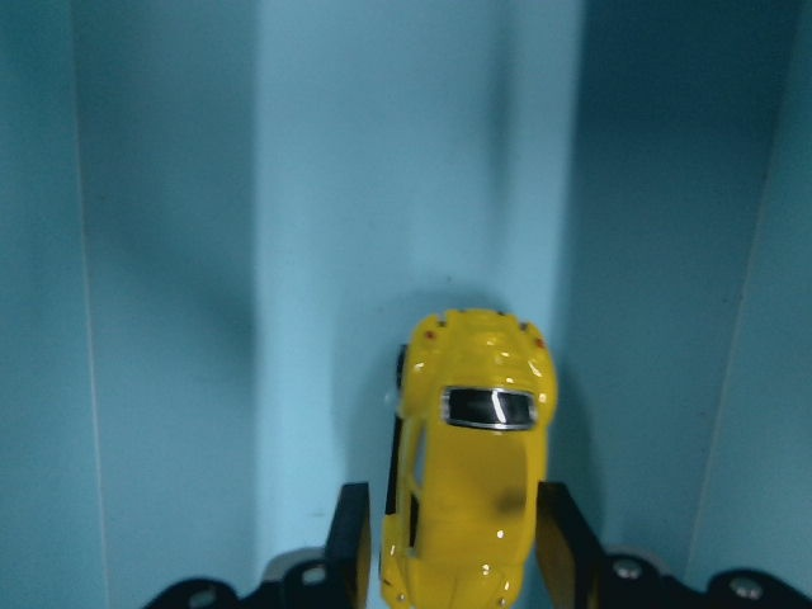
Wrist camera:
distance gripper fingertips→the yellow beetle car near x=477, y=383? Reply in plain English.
Right now, the yellow beetle car near x=477, y=383 is 3.8 cm from the gripper tips.

